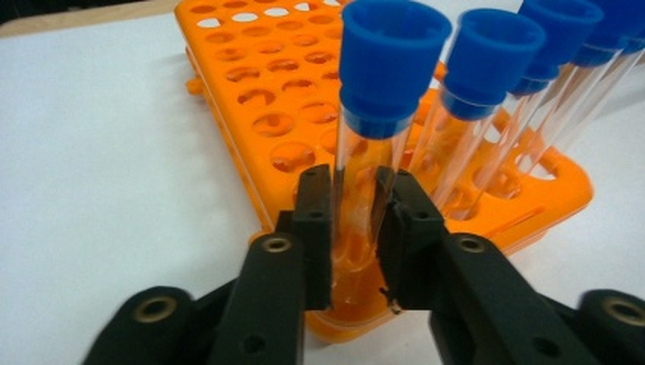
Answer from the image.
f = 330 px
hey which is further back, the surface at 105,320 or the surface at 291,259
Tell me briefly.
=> The surface at 105,320 is the farther one.
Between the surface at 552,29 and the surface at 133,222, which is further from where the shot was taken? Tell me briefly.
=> Probably the surface at 133,222.
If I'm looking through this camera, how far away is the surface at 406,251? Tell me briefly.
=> I'd estimate 7.2 cm.
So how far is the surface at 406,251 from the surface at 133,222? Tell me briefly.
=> Best guess: 15.0 cm.
